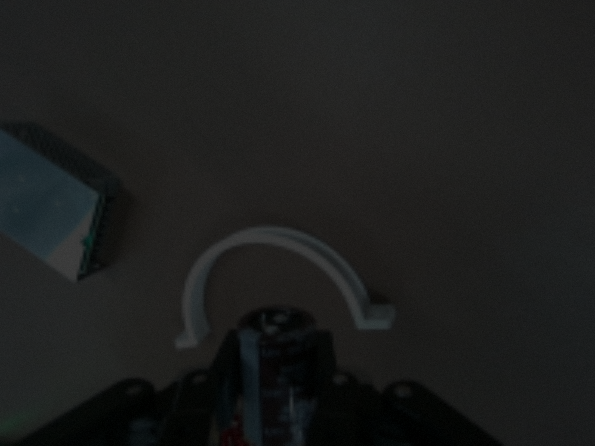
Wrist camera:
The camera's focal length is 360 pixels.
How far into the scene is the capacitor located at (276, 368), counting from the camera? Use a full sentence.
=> The distance between the camera and the capacitor located at (276, 368) comes out to 12.9 centimetres.
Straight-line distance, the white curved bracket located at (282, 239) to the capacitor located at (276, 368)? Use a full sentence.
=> The white curved bracket located at (282, 239) and the capacitor located at (276, 368) sit about 14.7 centimetres from each other.
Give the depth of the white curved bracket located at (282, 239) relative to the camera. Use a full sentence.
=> The white curved bracket located at (282, 239) appears at a camera distance of 27.0 centimetres.
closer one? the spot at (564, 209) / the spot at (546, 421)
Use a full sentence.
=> The spot at (564, 209) and the spot at (546, 421) differ in depth, and the closer of them is the spot at (564, 209).
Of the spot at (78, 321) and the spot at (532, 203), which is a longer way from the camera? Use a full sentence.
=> Between the spot at (532, 203) and the spot at (78, 321), the one that lies farther from the camera is the spot at (78, 321).
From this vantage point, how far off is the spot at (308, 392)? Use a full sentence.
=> Along the camera's viewing axis, the spot at (308, 392) is 13.7 centimetres out.
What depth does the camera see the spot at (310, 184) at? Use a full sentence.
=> The distance from the camera to the spot at (310, 184) is 27.5 centimetres.
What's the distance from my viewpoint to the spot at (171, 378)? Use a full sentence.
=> From where the picture was taken, the spot at (171, 378) is about 37.7 centimetres away.
